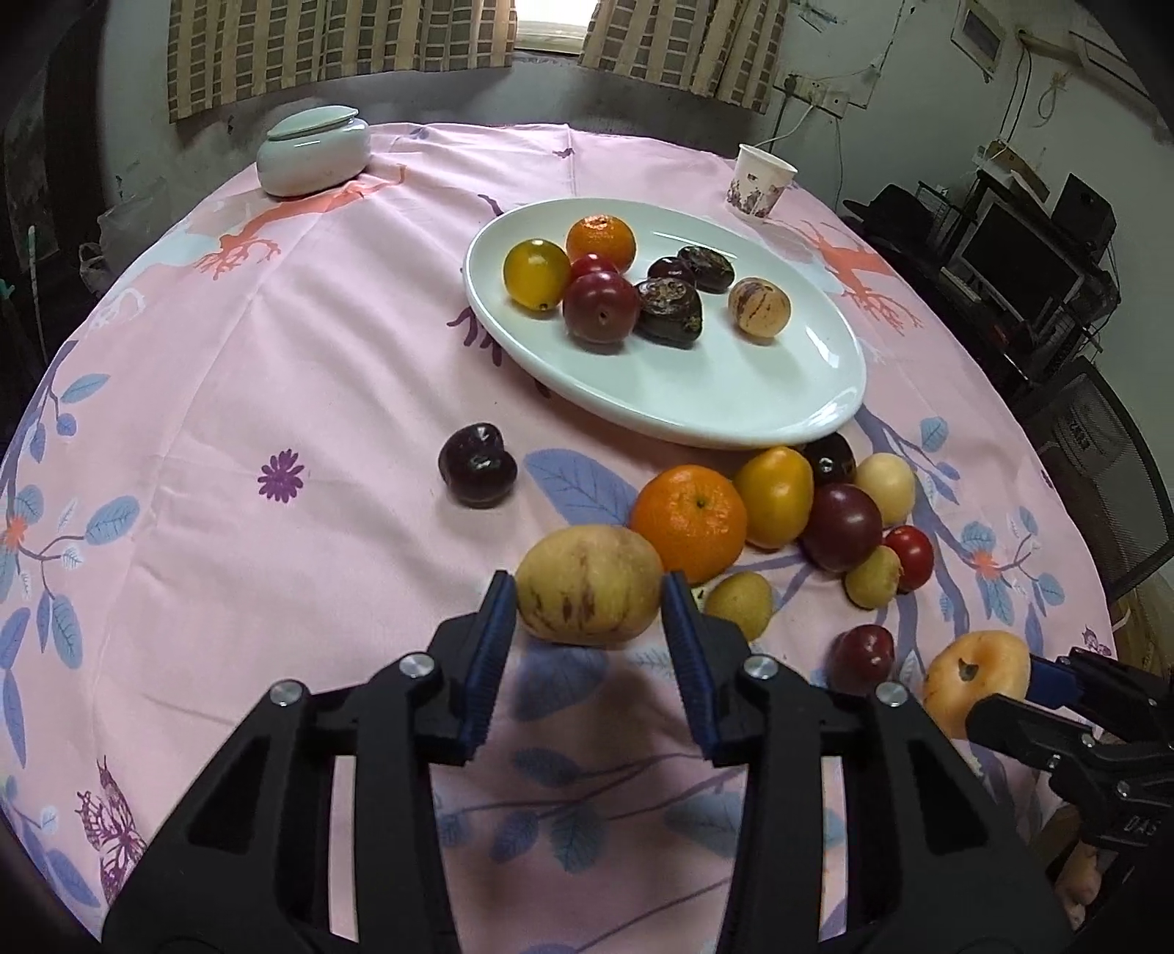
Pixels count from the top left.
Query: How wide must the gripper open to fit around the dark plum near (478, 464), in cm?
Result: About 3 cm across.
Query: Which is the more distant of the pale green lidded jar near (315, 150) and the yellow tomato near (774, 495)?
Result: It's the pale green lidded jar.
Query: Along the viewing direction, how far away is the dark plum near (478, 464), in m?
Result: Maybe 0.17 m.
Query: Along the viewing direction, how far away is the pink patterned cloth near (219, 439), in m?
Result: I'd estimate 0.17 m.
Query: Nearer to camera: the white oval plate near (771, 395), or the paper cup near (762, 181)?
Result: The white oval plate.
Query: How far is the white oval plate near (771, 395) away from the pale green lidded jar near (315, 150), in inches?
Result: Straight line: 19 in.
